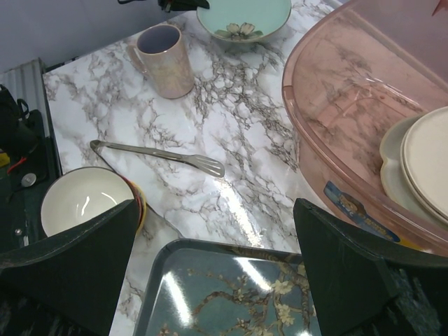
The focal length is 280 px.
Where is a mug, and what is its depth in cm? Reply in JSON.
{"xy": [157, 55], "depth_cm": 47.9}
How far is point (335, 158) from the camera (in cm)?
28.9
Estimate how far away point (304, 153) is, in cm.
42.2
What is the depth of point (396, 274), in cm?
6.0
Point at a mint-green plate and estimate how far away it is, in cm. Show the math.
Pixel: (240, 21)
Edge pixels: (199, 21), (286, 21)
Apparent size = 286 - 199 = 87 px
Physical size ≈ 18.3 cm
Depth = focal length * physical size / apparent size = 280 * 18.3 / 87 = 58.9 cm
